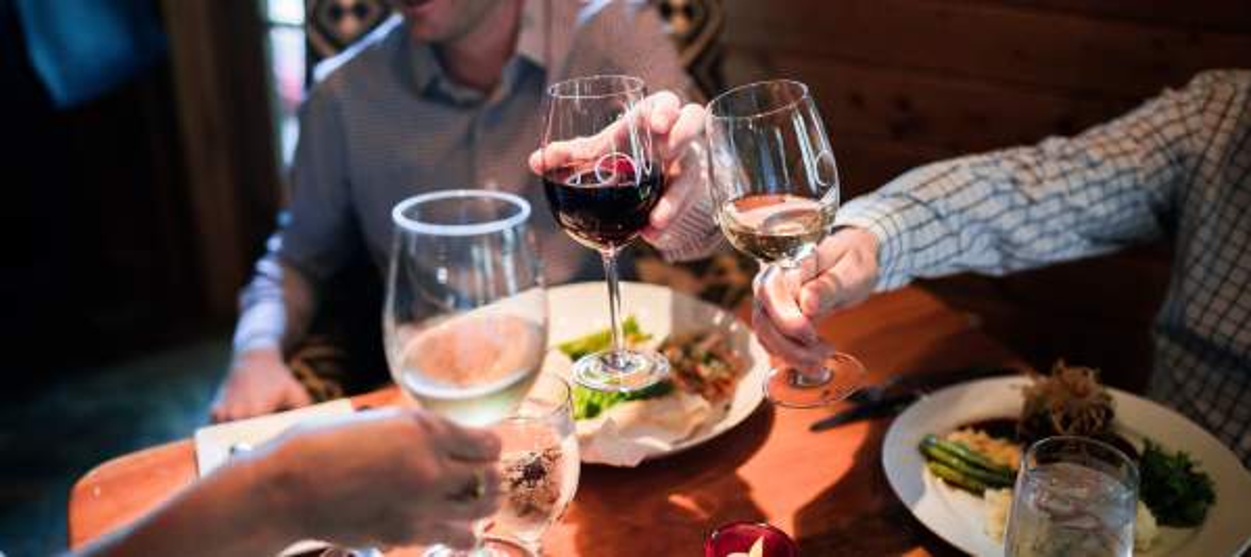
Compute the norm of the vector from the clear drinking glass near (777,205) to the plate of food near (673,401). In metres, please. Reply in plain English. Measured point to point, the clear drinking glass near (777,205) and the plate of food near (673,401) are 0.188 m apart.
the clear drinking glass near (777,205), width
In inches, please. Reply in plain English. The physical width of the clear drinking glass near (777,205) comes out to 3.0 in.
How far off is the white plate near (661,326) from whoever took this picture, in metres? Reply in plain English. The range from the camera to the white plate near (661,326) is 1.347 m.
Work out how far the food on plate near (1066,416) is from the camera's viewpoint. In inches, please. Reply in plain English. Relative to the camera, the food on plate near (1066,416) sits at a depth of 46.9 in.
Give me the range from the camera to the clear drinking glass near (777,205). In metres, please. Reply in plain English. Relative to the camera, the clear drinking glass near (777,205) sits at a depth of 1.100 m.
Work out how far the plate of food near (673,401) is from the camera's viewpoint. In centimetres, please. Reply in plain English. The distance from the camera to the plate of food near (673,401) is 121.2 cm.
